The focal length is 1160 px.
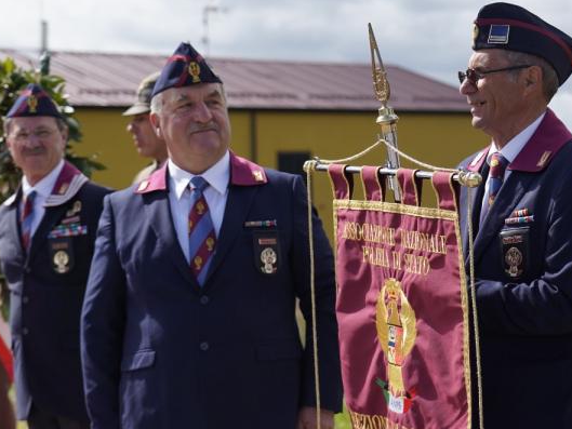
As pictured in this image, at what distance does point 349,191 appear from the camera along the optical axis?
3783 millimetres

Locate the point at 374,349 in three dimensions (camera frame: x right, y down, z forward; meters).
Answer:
(0.28, 0.43, 3.66)

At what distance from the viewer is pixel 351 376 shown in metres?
3.76

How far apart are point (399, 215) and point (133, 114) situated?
3.35 meters

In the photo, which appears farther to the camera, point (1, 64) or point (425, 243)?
point (1, 64)

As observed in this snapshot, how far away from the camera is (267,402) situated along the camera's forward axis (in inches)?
152

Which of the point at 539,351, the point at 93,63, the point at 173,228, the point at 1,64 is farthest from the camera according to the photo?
the point at 93,63

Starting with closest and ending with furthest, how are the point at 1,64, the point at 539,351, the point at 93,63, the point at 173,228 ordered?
the point at 539,351 → the point at 173,228 → the point at 1,64 → the point at 93,63

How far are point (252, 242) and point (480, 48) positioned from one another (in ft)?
3.37

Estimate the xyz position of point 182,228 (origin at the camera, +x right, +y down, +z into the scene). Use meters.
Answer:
(-0.36, 0.05, 4.00)

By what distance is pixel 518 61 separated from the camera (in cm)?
348

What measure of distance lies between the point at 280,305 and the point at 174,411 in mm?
504

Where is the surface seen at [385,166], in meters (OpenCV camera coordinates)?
(0.32, -0.15, 3.65)

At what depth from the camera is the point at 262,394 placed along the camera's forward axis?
3.86 m

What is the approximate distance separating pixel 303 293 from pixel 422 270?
2.37 ft

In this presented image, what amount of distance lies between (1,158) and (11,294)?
1.11 m

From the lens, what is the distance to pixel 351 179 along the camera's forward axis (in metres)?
3.78

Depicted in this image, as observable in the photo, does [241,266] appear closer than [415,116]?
Yes

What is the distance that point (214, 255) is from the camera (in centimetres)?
392

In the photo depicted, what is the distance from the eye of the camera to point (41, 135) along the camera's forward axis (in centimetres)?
541

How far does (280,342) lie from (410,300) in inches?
24.7

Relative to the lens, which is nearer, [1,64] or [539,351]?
[539,351]

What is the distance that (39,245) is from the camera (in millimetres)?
5142
